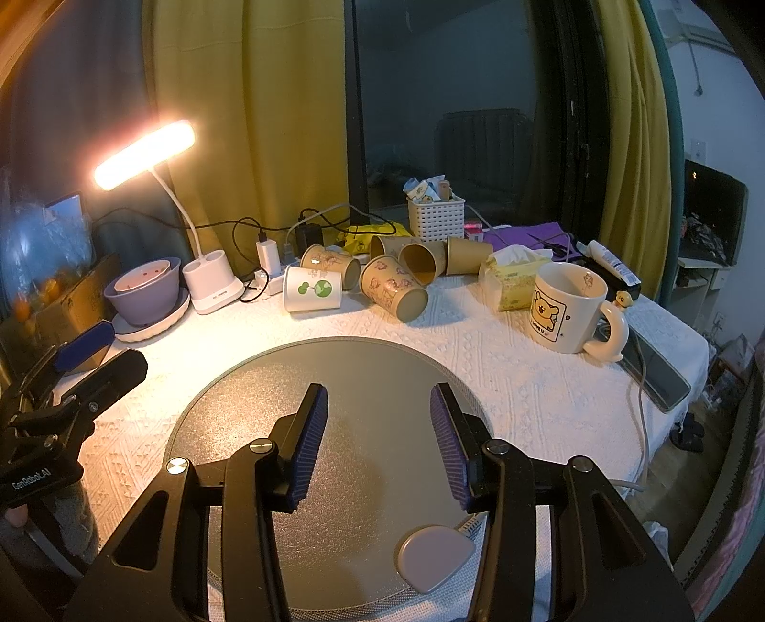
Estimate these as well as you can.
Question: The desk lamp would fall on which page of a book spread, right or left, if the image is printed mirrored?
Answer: Right

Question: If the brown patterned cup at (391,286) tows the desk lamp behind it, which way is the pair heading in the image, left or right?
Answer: Right

